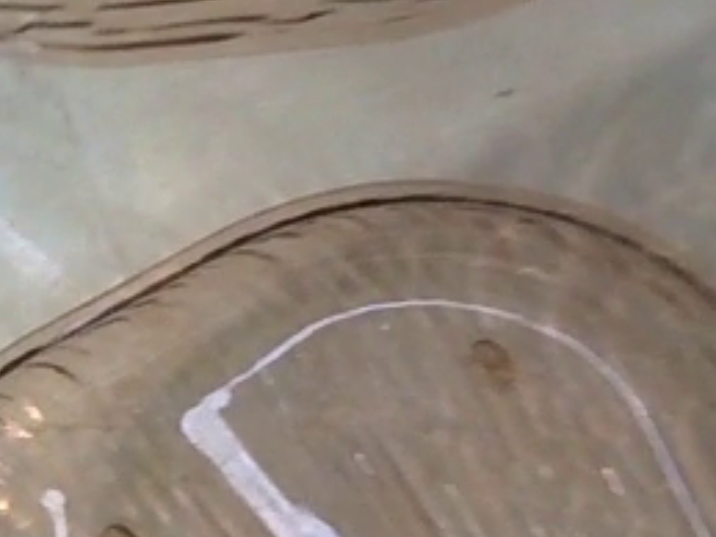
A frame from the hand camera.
Okay, the surface at [335, 477] versus the surface at [548, 51]: which one's closer to the camera? -> surface at [548, 51]
What's the z-distance of the surface at [92, 56] from the camera? In cm, please. Digits only. -> 15.2
Is the surface at [106, 125] more than 12 centimeters from where the picture was taken? -> yes
What's the camera's distance to the surface at [6, 433]? In cm, please. Digits only. -> 17.0
need distance the surface at [264, 524] to the surface at [548, 51]
In cm, please. Digits only. -> 8.5
If I'm looking through this camera, how far away is the surface at [64, 305]? In cm, please. Digits only. -> 16.3
In this picture, how far from the camera is the surface at [264, 524]? In cm, please. Digits only. -> 17.3
